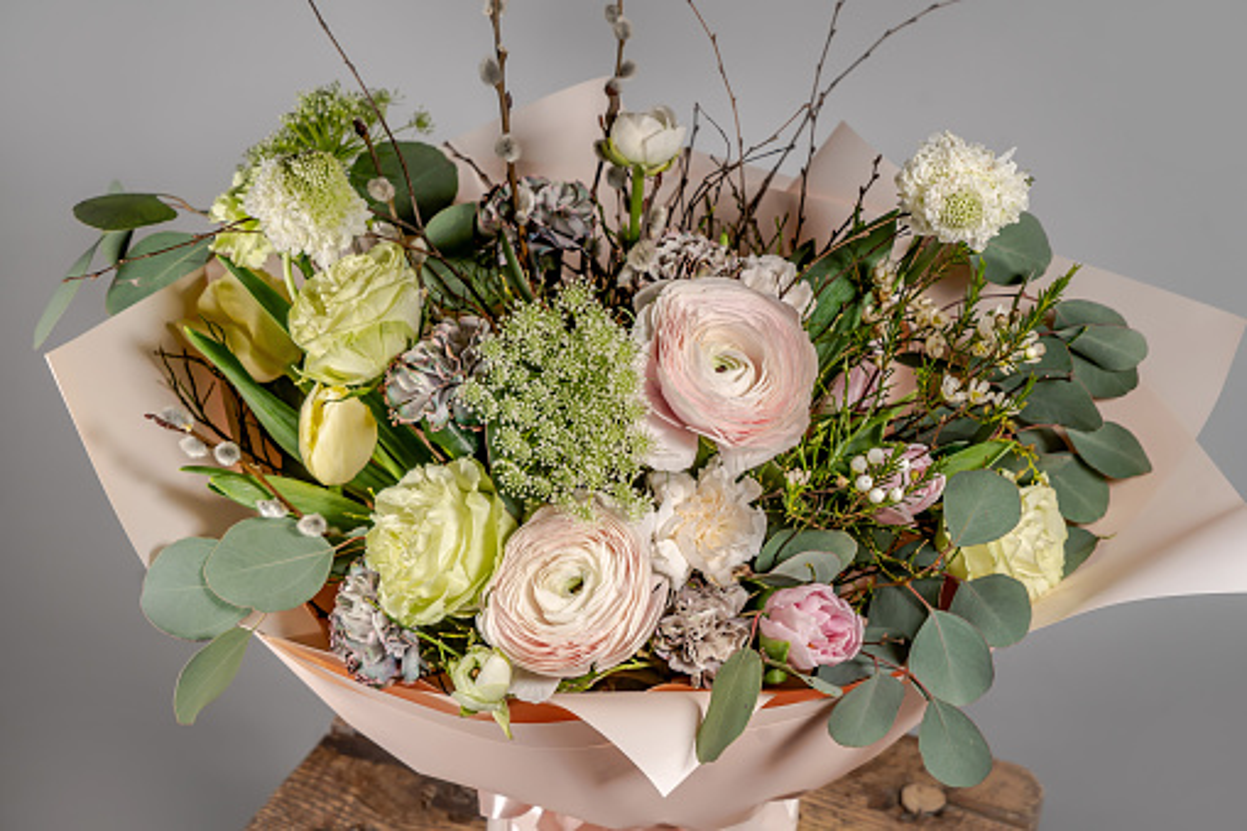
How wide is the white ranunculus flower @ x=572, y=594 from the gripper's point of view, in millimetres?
81 mm
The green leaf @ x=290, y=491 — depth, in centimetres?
92.9 cm
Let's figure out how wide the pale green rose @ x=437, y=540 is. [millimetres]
79 mm
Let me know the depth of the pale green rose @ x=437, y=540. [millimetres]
849 mm
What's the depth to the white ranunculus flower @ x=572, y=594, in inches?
33.8 in
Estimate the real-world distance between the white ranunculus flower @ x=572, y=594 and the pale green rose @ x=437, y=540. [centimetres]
6.5 cm
